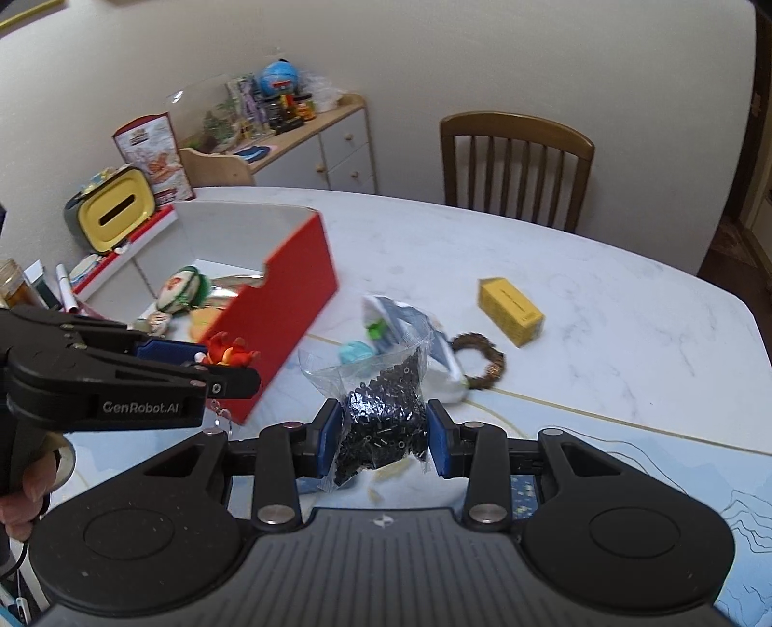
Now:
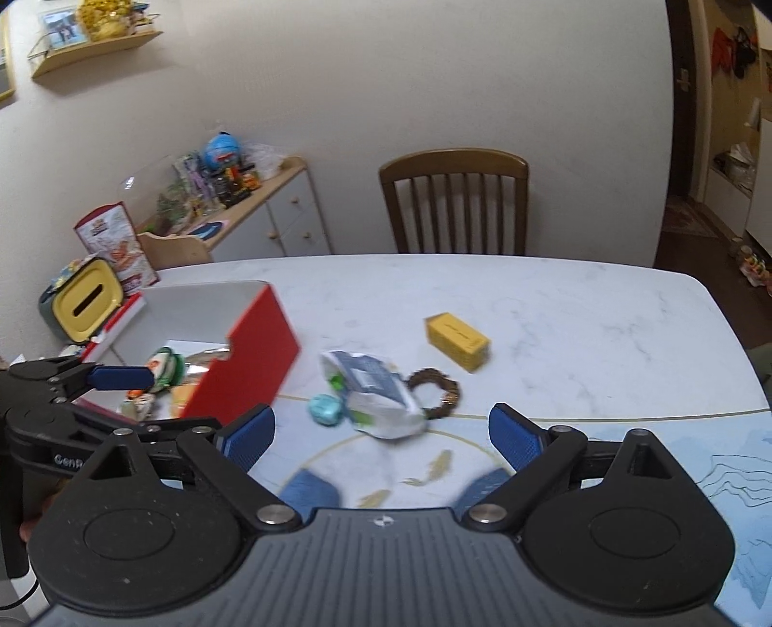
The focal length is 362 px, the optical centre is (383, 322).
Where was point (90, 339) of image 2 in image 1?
[113, 250]
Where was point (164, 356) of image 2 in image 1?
[188, 274]
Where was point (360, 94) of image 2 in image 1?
[432, 42]
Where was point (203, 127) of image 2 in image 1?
[263, 52]
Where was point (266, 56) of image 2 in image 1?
out of view
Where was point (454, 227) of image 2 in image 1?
[507, 194]
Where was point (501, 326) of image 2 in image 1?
[554, 303]
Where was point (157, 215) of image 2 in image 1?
[202, 132]
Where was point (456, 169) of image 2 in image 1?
[520, 135]
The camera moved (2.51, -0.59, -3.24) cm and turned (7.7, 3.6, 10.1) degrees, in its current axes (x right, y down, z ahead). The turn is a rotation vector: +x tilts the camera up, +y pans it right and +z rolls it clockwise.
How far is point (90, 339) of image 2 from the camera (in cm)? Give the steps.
Match in image 1: (113, 250)
Lens distortion: too large to triangulate
Estimated depth: about 59.4 cm
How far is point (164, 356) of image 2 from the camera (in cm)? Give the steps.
Match in image 1: (188, 274)
Lens distortion: too large to triangulate
Estimated depth: about 44.3 cm
